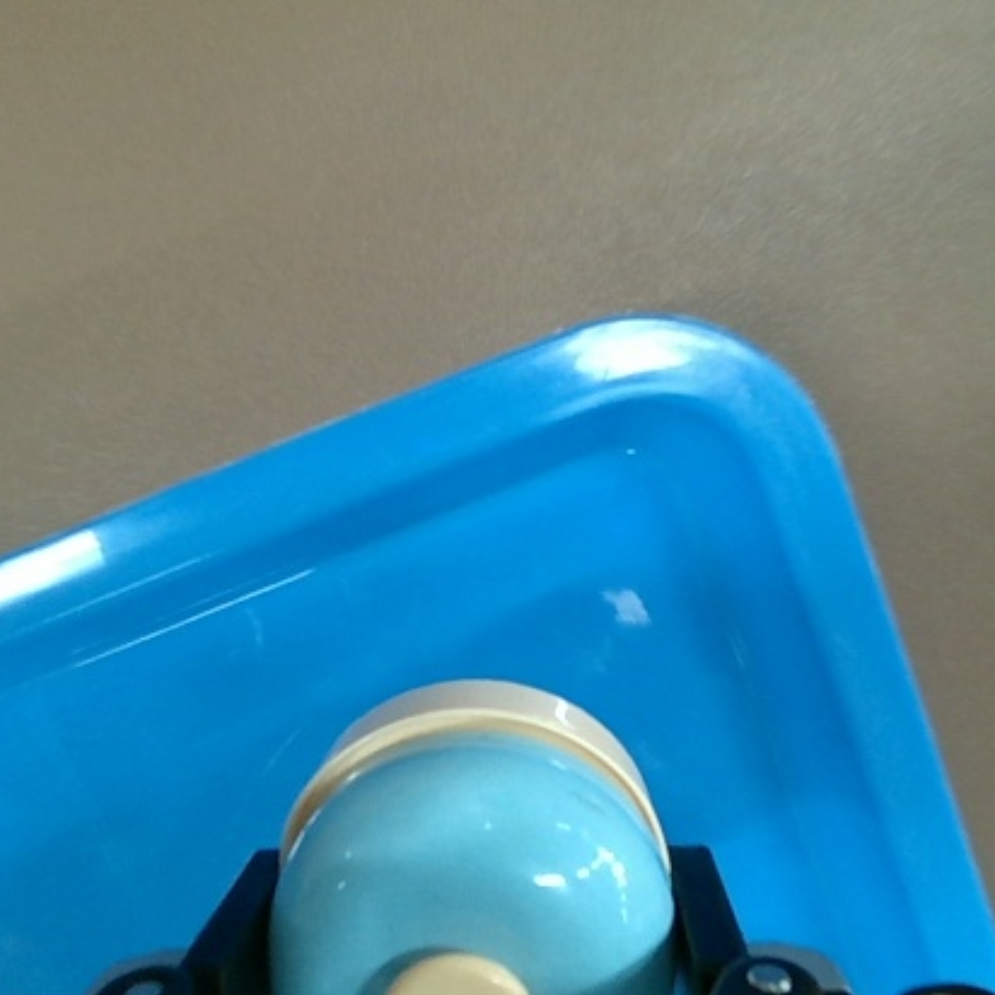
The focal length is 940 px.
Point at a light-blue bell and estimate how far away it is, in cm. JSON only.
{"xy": [479, 897], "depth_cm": 11.8}
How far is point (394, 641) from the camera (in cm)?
19.5
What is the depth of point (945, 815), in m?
0.17
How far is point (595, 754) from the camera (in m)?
0.14
